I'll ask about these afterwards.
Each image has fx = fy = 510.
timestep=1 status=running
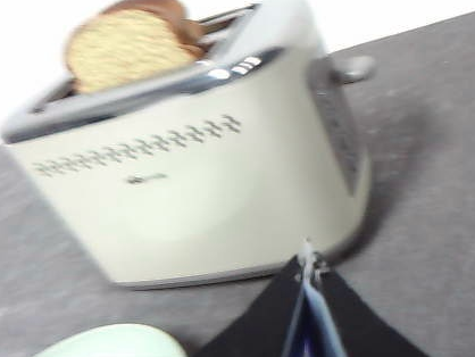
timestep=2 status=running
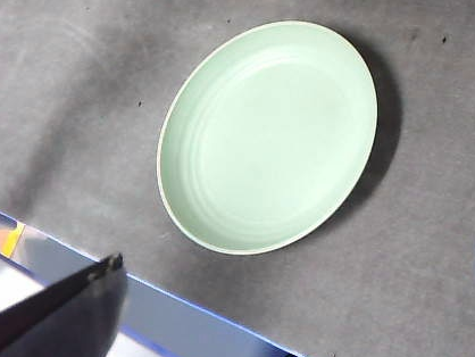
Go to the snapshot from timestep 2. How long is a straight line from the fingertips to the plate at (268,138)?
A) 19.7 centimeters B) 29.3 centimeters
B
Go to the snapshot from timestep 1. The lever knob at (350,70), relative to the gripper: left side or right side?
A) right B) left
A
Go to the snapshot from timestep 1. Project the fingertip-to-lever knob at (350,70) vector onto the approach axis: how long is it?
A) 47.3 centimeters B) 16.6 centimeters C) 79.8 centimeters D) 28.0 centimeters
D
